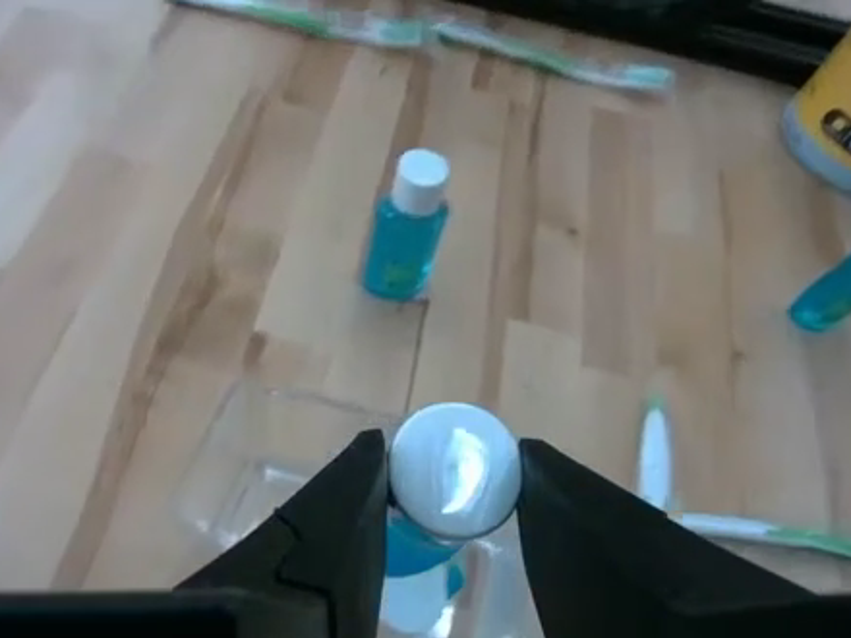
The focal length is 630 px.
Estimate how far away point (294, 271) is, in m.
0.343
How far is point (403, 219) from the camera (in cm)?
28.8
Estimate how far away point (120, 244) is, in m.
0.336
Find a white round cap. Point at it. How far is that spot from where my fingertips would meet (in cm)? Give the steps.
Where the fingertips would meet: pixel (452, 463), depth ≈ 11.0 cm
White round cap: pixel (455, 464), depth ≈ 9.9 cm
Forward = object depth - fingertip depth = 9.9 - 11.0 = -1.1 cm
Right of the fingertips ≈ 0.0 cm
Down from the fingertips ≈ -0.1 cm
Distance = √(forward² + right² + down²) = √((-1.1)² + 0.0² + (-0.1)²) = 1.1 cm
